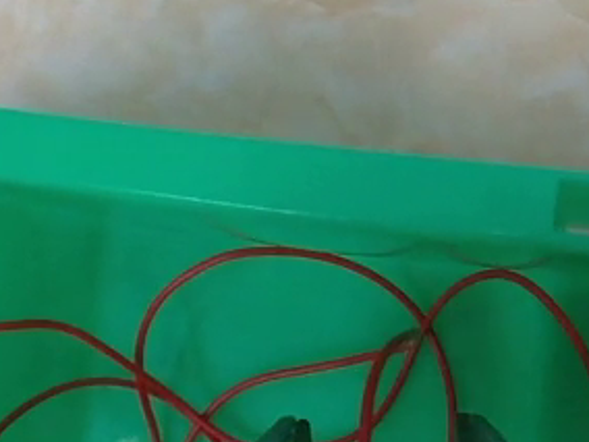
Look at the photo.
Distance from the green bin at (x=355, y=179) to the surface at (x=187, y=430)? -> approx. 4.1 inches
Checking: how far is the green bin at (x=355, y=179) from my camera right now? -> approx. 4.6 inches
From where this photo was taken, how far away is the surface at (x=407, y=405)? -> approx. 7.3 inches
